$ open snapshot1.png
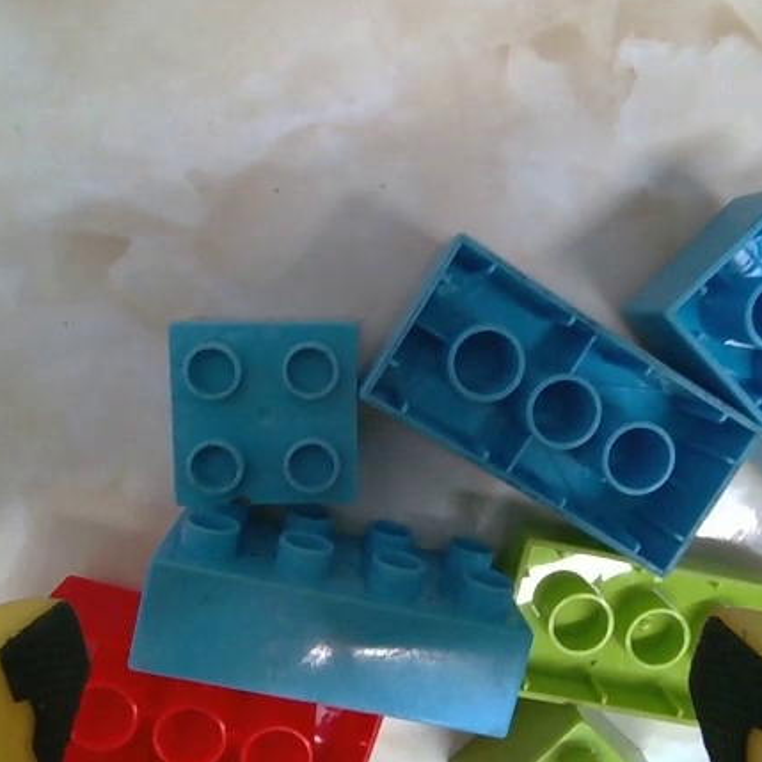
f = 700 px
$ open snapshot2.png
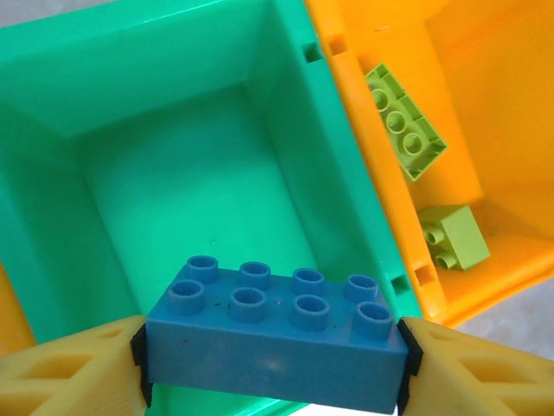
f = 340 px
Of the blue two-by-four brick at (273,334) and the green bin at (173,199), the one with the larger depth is the green bin.
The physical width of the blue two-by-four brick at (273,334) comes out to thirty-four millimetres.
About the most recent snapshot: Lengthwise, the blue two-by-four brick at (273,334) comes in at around sixty-one millimetres.
